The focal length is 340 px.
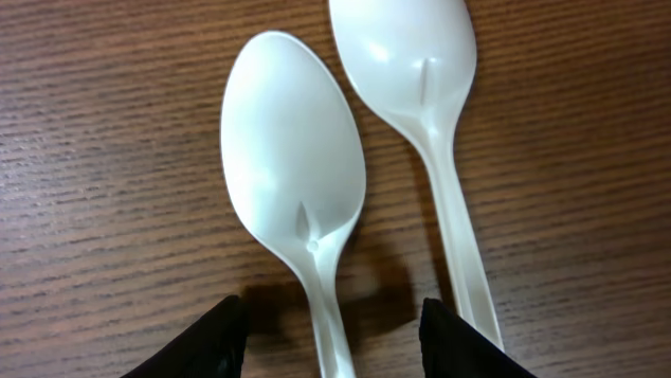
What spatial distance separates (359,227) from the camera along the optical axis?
0.100 metres

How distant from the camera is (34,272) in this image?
3.60 inches

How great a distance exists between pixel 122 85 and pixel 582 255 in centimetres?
14.4

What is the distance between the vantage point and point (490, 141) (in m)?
0.101

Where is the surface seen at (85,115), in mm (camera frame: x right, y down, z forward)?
(-66, -19, 89)

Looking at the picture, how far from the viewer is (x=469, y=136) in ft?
0.330

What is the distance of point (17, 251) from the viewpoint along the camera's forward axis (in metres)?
0.090

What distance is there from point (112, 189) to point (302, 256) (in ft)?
0.178

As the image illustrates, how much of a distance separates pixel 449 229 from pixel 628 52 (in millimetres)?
76

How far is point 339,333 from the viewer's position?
10.1 centimetres

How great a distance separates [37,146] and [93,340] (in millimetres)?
55

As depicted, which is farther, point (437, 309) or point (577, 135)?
point (577, 135)

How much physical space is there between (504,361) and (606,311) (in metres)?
0.077

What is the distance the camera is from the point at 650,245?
4.33 inches

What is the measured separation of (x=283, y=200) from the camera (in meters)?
0.092

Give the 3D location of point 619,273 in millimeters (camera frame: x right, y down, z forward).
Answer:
(91, 27, 110)

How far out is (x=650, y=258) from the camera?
0.362 ft

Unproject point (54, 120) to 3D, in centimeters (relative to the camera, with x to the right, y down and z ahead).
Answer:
(-7.4, -1.8, 8.8)

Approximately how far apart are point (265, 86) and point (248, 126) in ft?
0.039
